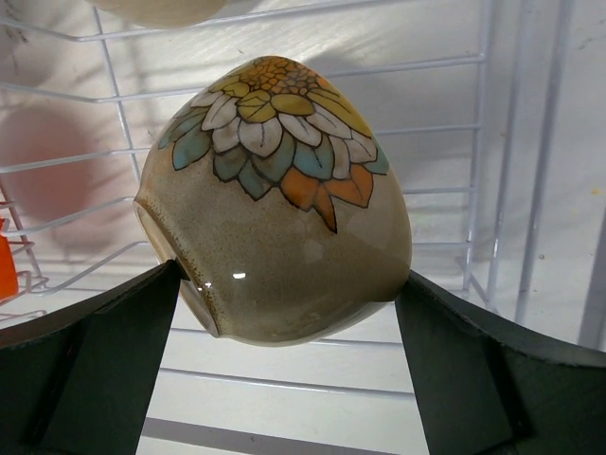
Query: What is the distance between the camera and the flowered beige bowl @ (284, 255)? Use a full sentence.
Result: The depth of the flowered beige bowl @ (284, 255) is 10.3 cm.
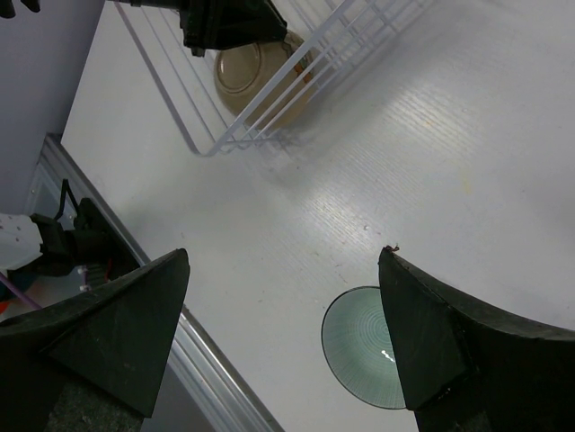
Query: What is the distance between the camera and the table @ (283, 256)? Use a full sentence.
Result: The depth of the table @ (283, 256) is 44.0 cm.
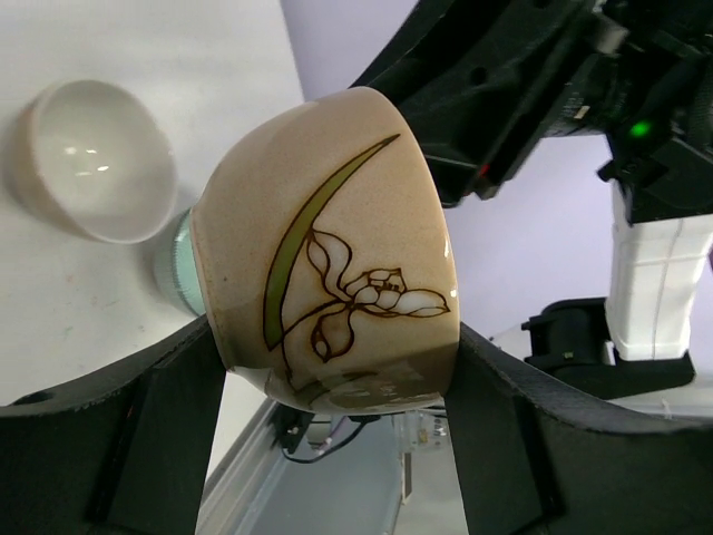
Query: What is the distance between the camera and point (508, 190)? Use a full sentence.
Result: The depth of point (508, 190) is 72.1 cm.
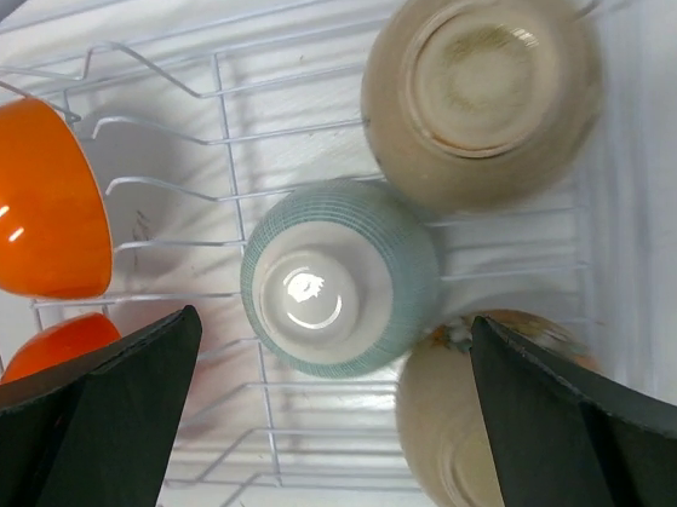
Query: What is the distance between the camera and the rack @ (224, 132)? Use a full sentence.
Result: The depth of the rack @ (224, 132) is 30.1 cm.
